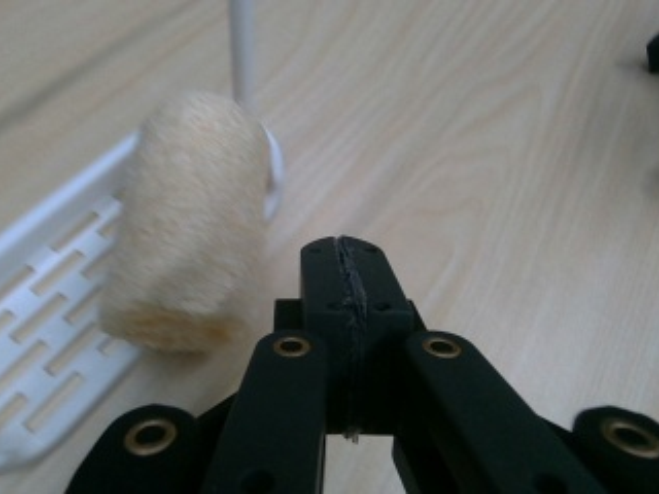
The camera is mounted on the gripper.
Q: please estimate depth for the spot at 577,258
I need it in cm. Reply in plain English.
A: The distance between the lens and the spot at 577,258 is 20.9 cm.
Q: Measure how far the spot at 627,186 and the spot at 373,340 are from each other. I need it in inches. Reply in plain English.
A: The distance of the spot at 627,186 from the spot at 373,340 is about 8.6 in.
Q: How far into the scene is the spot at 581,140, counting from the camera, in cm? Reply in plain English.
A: The camera is separated from the spot at 581,140 by 24.6 cm.
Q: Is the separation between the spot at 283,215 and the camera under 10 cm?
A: No
